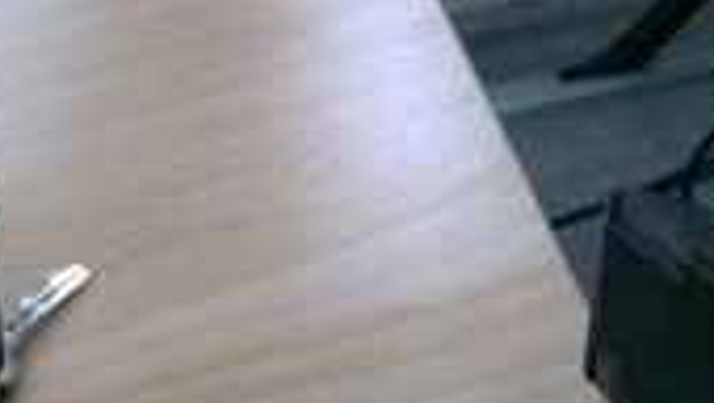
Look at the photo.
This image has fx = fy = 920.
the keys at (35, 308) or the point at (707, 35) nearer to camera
The keys at (35, 308).

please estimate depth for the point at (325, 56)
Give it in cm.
About 27.5 centimeters.

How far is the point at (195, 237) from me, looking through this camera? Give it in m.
About 0.215 meters.

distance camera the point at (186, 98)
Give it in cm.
About 26.9 centimeters.

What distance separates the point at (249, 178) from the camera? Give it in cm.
About 23.1 centimeters.

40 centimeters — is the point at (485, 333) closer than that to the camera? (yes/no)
Yes.

